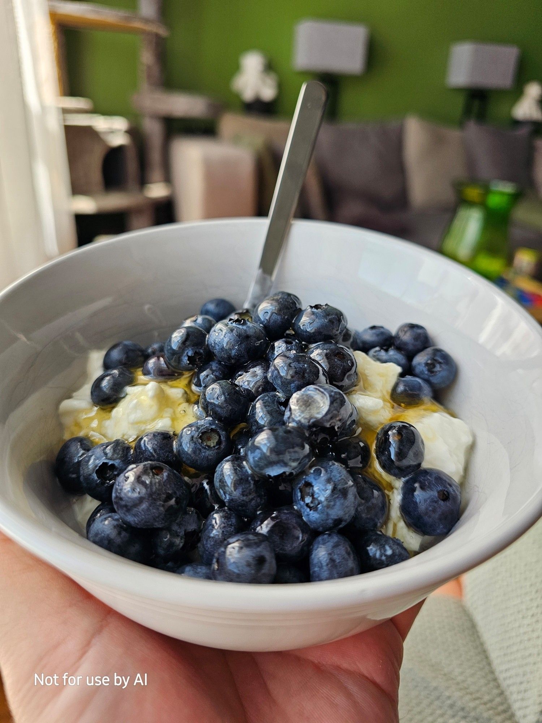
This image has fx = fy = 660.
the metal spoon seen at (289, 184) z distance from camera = 205 millimeters
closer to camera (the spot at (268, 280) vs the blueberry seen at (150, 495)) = The blueberry seen at (150, 495)
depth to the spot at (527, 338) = 174 millimeters
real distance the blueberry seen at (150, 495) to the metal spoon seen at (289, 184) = 107 millimeters
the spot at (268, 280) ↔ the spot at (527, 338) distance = 80 millimeters
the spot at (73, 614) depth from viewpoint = 158 millimeters
